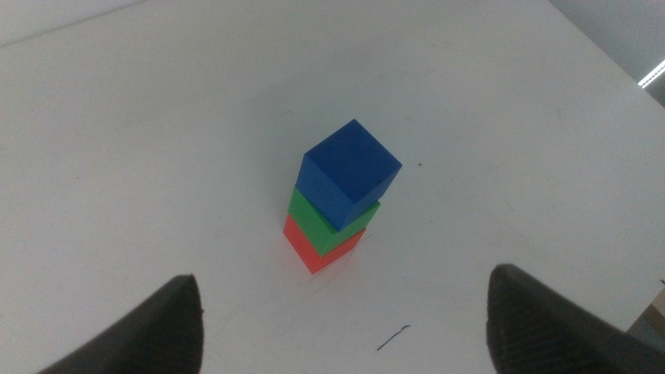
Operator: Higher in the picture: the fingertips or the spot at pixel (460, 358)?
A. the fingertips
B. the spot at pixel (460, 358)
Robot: A
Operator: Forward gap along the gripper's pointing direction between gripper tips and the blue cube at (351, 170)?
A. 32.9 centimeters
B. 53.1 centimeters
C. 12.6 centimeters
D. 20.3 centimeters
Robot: D
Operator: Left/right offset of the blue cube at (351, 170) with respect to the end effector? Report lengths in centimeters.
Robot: 1.0 centimeters to the right
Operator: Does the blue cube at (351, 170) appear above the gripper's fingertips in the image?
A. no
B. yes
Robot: B
